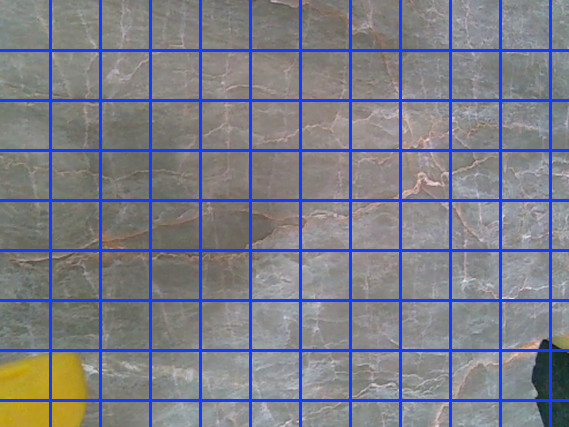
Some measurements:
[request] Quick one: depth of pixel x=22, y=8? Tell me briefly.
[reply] Roughly 137 millimetres from the viewpoint.
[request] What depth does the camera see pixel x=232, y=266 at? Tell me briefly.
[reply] About 169 millimetres.
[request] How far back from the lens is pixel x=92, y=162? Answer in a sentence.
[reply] It's 149 millimetres away.
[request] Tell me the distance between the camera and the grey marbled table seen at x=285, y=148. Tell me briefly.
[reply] 169 millimetres from the camera.
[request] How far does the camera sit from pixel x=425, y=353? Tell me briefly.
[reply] 202 millimetres from the camera.
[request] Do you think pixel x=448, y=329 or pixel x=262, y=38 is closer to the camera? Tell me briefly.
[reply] Closer: pixel x=262, y=38
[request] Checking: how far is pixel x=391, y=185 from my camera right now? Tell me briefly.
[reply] About 185 millimetres.
